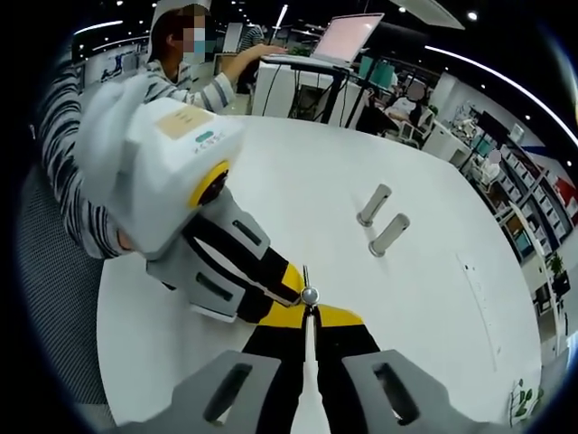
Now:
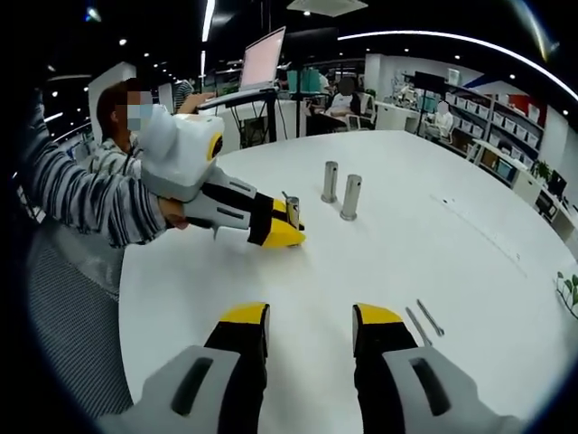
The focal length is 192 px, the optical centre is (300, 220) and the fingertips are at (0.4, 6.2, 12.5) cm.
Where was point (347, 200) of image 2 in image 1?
[384, 236]
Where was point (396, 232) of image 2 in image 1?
[412, 287]
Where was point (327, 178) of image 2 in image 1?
[373, 201]
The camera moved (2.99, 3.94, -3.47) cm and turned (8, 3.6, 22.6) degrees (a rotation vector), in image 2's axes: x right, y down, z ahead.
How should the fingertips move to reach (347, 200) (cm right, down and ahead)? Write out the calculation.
Same point in image 1: (384, 236)
Lens distortion: small
Without the rotation = (384, 236) rotated by (-8, -3.6, -22.6) degrees = (376, 231)
Parallax in y = 231 - 200 = 31 px
Pixels from centre = 231 - 220 = 11 px
Depth = (focal length * move down - pixels from centre * move ahead) / parallax = (192 * 3.94 - 11 * (-3.47)) / 31 = (756.48 - (-38.17)) / 31 = 794.65 / 31 = 25.6 cm
Right of the camera ~ 6.5 cm
Down from the camera ~ -2.8 cm
From the fingertips = (right, down, depth) - fingertips = (6.5, -2.8, 25.6) - (0.4, 6.2, 12.5) = (6.1, -9.0, 13.1) cm
Between the fingers? no
